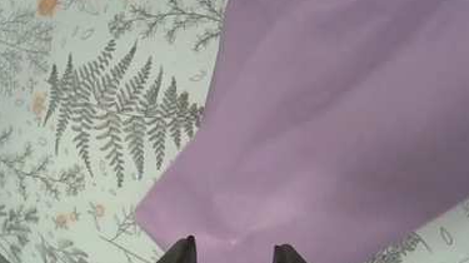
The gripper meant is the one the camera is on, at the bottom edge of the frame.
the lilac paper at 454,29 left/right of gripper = right
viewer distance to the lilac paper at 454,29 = 18.0 cm
